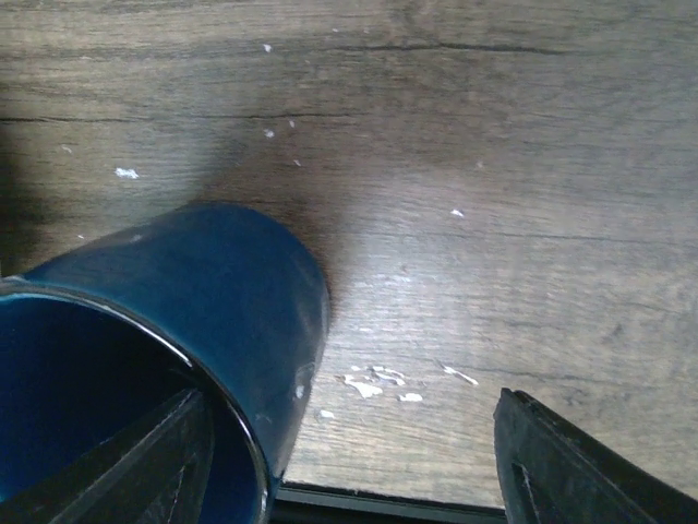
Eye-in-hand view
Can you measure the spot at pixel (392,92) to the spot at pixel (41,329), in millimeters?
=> 121 mm
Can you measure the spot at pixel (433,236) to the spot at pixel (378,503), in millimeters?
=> 143 mm
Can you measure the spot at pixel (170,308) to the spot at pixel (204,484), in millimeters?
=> 38 mm
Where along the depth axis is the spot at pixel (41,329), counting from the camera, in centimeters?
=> 10.8 cm
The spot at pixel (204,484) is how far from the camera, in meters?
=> 0.090 m
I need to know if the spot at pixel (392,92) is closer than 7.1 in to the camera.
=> Yes
